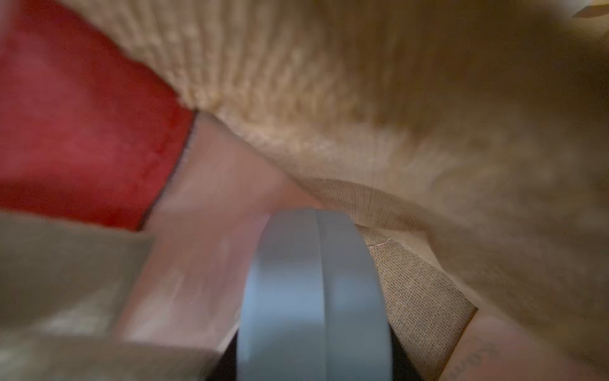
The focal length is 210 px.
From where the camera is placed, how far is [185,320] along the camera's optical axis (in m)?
0.11

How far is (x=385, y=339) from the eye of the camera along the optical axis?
0.06 metres

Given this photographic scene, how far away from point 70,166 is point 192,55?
0.133 feet

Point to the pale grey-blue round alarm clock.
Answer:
(313, 297)

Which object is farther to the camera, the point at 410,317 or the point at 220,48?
the point at 410,317

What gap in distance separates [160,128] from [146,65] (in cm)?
1.5

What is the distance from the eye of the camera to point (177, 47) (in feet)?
0.16

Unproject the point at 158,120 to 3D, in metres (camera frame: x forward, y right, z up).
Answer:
(0.060, -0.041, 0.018)

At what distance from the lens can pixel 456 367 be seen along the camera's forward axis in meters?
0.17

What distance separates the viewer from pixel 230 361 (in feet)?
0.22

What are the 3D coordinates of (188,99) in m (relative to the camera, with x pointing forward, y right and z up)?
(0.060, -0.032, 0.024)

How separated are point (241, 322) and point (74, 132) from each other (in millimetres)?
63

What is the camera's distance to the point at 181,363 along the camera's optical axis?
0.07 meters

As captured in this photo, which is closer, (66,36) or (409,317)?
(66,36)

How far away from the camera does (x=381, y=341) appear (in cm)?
6.1

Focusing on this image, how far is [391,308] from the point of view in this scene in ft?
0.71

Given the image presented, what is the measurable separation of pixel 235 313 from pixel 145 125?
106 millimetres
